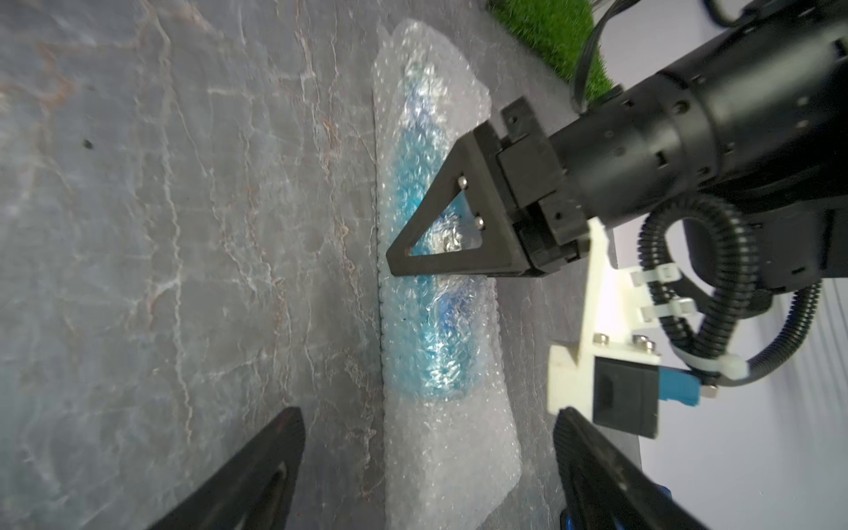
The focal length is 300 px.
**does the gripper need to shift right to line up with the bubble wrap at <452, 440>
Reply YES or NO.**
YES

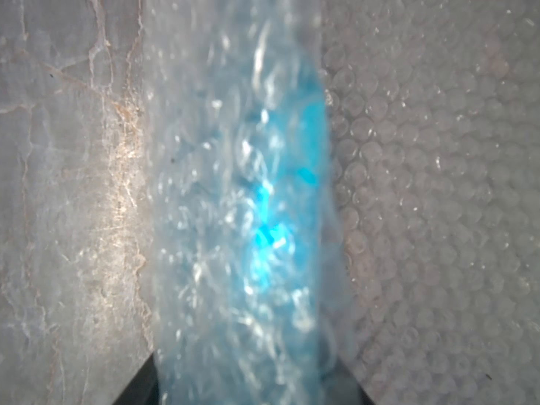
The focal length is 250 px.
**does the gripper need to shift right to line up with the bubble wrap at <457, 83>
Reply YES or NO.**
YES

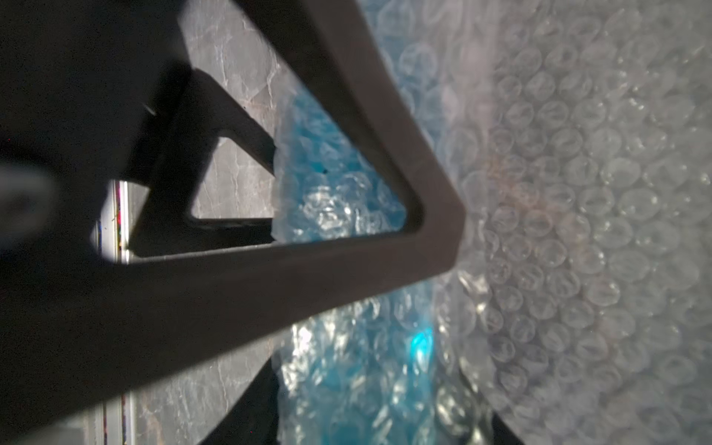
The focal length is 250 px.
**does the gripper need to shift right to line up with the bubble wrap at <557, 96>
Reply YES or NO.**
YES

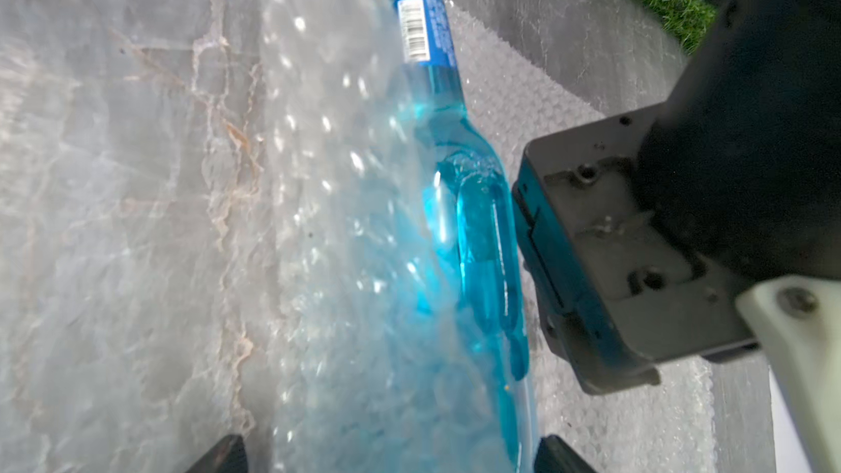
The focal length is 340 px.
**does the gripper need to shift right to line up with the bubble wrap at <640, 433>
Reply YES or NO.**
YES

